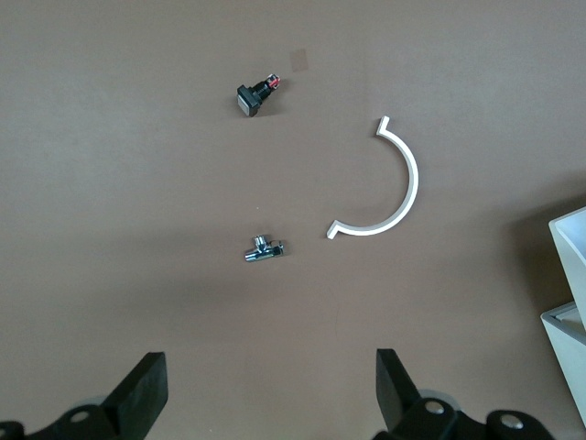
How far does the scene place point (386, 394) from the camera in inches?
5.21

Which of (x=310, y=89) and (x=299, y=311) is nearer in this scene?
(x=310, y=89)

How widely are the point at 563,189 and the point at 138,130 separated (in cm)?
64.4

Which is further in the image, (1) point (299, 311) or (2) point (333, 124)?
(1) point (299, 311)

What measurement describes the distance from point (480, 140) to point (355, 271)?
268 mm

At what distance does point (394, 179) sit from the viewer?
0.532 meters

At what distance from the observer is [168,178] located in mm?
543

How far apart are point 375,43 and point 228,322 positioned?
48.0 cm

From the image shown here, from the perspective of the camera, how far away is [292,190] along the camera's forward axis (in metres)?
0.540

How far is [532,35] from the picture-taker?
19.34 inches

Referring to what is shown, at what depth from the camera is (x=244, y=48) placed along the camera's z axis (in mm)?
507

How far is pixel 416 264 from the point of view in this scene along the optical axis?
0.555 metres

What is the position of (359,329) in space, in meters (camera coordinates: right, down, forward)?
(0.103, 0.172, 0.577)

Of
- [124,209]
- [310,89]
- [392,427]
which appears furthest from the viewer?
[124,209]

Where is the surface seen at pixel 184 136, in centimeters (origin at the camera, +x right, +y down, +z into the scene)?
(-16.7, -13.2, 53.2)

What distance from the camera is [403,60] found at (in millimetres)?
502

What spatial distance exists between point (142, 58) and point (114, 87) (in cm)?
6.0
